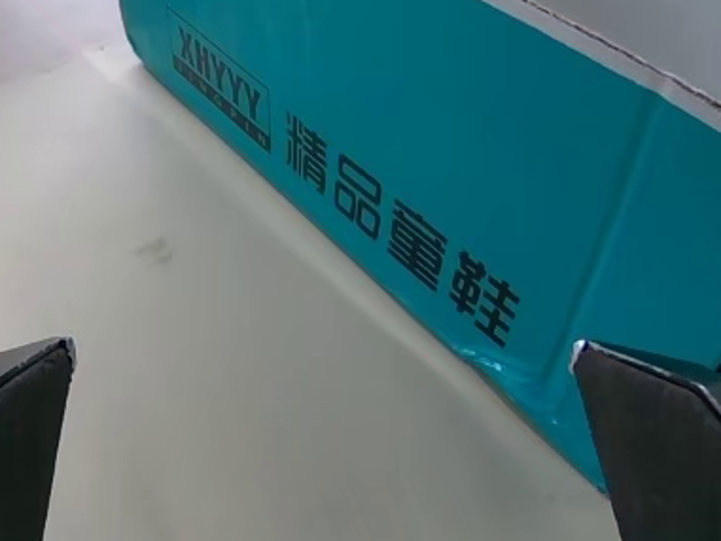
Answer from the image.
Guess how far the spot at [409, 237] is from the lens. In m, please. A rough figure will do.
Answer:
0.18
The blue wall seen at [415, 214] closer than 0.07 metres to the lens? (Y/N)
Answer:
N.
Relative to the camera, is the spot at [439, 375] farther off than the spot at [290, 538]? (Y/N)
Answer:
Y.
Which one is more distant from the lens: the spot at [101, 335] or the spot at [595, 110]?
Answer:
spot at [101, 335]
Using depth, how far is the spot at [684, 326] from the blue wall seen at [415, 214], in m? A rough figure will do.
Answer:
0.07
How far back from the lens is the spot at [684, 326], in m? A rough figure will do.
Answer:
0.13
